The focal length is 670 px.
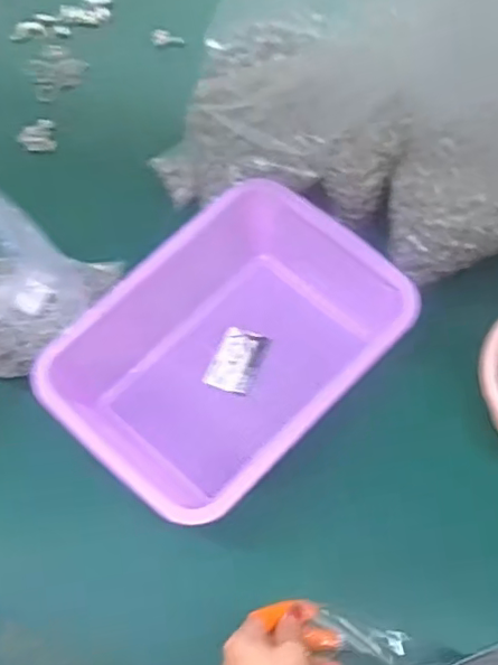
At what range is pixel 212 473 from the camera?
618 millimetres

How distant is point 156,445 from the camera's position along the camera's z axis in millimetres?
623

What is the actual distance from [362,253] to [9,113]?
471 millimetres

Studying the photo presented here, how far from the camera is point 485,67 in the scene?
26.80 inches

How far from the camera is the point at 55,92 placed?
893mm

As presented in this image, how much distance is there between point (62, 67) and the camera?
0.91 metres

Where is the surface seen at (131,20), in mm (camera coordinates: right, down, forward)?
(-136, -366, 933)

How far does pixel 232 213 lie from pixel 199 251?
50 millimetres

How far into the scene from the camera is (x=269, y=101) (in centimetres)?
75.6

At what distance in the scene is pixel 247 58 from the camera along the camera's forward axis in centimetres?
80.5

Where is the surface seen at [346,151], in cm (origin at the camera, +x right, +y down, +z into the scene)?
(10.2, -17.0, 71.1)

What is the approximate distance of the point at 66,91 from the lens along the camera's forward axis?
0.90 metres

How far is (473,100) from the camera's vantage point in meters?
0.69

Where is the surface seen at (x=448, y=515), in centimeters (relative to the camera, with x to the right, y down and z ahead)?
(19.7, 18.2, 62.1)
